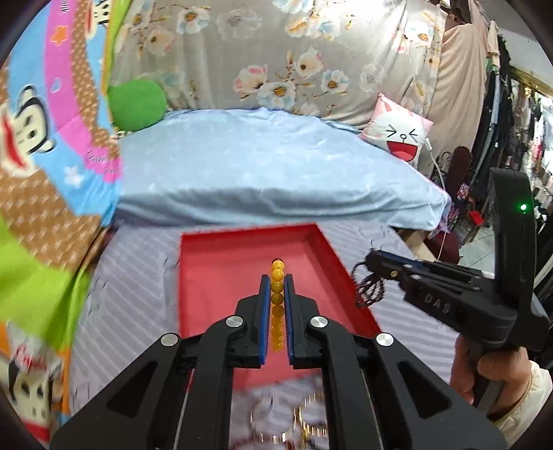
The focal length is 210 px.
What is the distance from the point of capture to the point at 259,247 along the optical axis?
385 millimetres

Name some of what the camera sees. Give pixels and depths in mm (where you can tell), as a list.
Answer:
- red tray [221,277]: 326 mm
- light blue pillow [269,173]: 552 mm
- yellow bead bracelet [277,277]

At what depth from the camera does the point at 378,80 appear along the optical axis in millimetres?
973

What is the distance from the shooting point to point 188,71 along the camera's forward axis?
2.689 feet

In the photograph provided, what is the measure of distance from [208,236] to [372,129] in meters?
1.121

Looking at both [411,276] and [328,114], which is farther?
[328,114]

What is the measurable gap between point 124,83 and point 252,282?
1127 mm

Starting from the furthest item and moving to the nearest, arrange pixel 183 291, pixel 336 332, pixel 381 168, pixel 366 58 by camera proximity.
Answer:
1. pixel 366 58
2. pixel 381 168
3. pixel 183 291
4. pixel 336 332

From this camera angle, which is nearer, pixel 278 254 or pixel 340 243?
pixel 278 254

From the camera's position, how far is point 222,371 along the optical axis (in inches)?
1.89

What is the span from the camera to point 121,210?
16.22 inches

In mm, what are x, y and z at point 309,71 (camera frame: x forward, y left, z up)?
(948, -180, 845)

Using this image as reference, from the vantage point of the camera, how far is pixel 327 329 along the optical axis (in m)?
0.068

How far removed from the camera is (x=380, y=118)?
3.317ft

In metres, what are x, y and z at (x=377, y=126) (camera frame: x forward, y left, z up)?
(1.021, -0.575, 0.560)

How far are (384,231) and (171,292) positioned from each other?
0.488 metres

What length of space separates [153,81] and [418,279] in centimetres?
128.2

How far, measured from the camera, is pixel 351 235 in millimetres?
453
